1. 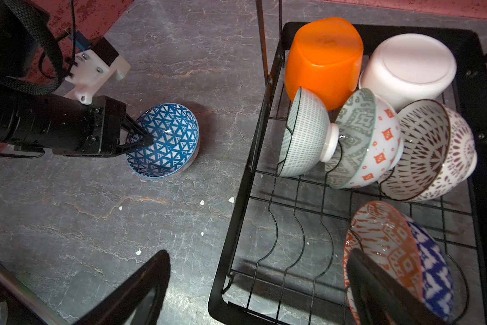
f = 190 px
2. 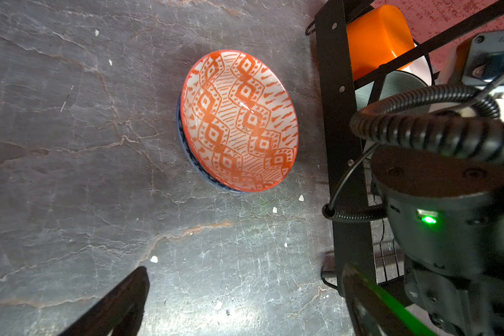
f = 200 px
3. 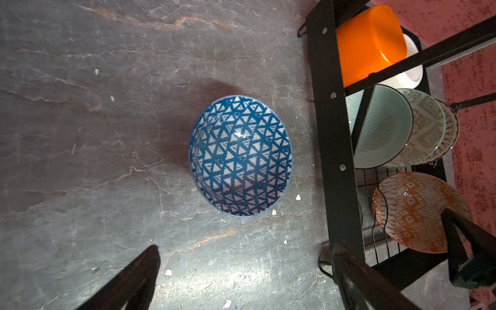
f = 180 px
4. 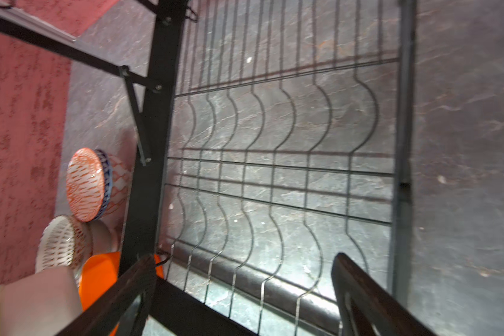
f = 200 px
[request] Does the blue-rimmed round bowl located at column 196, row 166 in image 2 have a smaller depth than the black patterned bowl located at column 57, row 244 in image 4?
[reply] Yes
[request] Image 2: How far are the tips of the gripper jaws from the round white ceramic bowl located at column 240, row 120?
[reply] 157 millimetres
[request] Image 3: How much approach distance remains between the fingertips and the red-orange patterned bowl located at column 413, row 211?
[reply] 173 millimetres
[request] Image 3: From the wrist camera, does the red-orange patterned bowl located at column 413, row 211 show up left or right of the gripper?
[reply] Right
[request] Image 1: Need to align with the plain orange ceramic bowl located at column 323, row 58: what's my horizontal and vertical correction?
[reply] Right: 91 millimetres, up: 85 millimetres
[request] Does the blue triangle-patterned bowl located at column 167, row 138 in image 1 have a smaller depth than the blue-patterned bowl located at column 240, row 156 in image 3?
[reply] No
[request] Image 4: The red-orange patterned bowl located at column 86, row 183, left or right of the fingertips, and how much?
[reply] Left: 289 millimetres
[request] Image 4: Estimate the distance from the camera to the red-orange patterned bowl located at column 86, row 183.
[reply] 382 millimetres
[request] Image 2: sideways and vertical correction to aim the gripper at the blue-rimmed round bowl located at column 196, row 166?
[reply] Left: 37 millimetres, up: 17 millimetres
